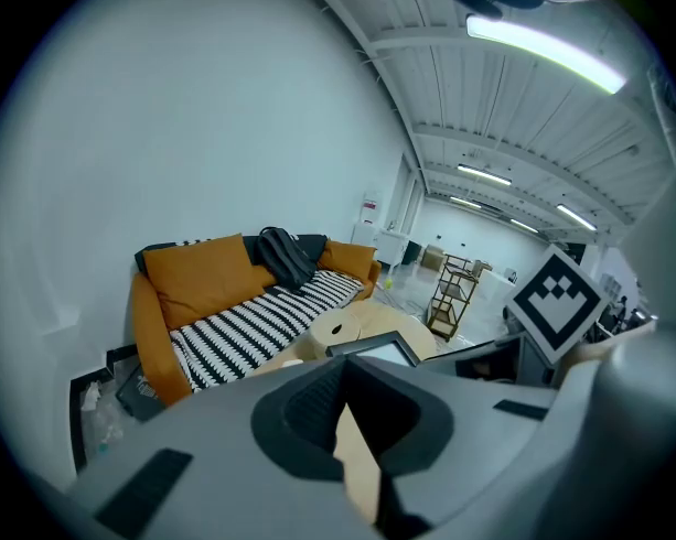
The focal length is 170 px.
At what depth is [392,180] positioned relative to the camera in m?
2.784

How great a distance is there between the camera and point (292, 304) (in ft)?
2.924

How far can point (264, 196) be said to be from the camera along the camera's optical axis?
1039 millimetres

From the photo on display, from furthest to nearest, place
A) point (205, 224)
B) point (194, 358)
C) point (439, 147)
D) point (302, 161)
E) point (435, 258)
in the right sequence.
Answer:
point (435, 258), point (439, 147), point (302, 161), point (205, 224), point (194, 358)

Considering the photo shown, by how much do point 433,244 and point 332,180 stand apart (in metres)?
4.297

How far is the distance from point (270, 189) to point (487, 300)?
4661 millimetres

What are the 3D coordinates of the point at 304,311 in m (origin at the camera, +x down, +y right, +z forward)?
(0.223, -0.179, 0.873)

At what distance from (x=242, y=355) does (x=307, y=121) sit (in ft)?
5.108

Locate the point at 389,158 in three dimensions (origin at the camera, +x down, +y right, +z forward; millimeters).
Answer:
(-1880, 858, 2413)

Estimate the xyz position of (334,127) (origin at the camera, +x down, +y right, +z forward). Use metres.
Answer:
(-1.326, -0.036, 1.268)

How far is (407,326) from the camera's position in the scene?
2.648ft

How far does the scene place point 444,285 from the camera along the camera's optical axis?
171.5cm

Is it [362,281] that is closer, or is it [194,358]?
[194,358]

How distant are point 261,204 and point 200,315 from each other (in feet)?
2.621

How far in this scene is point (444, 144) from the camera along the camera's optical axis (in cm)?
260.3

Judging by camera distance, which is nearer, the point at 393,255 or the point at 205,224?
the point at 205,224

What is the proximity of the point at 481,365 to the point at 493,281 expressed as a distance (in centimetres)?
468.5

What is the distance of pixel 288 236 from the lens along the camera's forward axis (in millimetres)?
1193

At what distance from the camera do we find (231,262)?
78.0 cm

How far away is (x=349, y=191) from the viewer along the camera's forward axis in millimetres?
1837

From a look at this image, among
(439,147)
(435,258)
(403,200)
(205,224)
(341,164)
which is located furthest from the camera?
(435,258)

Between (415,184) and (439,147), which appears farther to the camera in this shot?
(415,184)

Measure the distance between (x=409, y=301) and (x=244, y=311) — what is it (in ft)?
6.801
